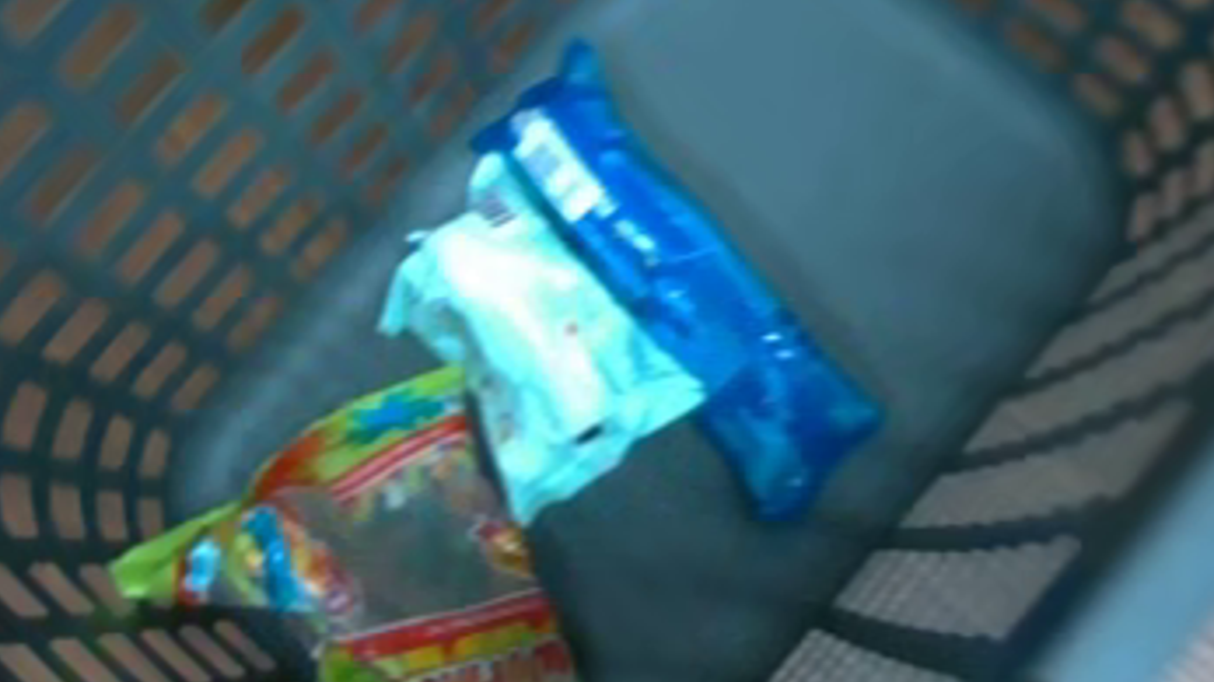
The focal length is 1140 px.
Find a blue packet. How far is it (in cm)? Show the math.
Pixel: (785, 414)
Edges: (525, 94), (828, 474)
Size in pixels = √((828 - 525)² + (474 - 94)²) = 486 px
Real size ≈ 18.1 cm
Distance from the camera = focal length × real size / size in pixels = 1140 × 18.1 / 486 = 42.5 cm
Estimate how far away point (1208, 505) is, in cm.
18.6
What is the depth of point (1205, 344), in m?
0.24
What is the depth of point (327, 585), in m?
0.35
